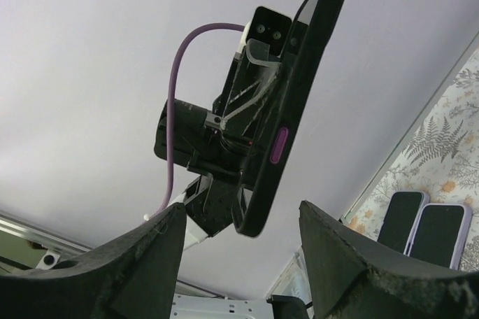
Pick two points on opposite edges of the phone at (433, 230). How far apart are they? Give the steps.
True size ≈ 7.3 cm
Edge pixels: (415, 225), (465, 239)
Apparent size = √((465 - 415)² + (239 - 225)²) = 52 px
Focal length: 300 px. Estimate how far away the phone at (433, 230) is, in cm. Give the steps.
Depth = focal length × true size / apparent size = 300 × 7.3 / 52 = 42.1 cm
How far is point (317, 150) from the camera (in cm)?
70.9
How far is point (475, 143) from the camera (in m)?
0.453
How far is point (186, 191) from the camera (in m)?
0.395
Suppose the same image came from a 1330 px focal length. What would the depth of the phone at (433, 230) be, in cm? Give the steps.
Depth = focal length × true size / apparent size = 1330 × 7.3 / 52 = 186.7 cm
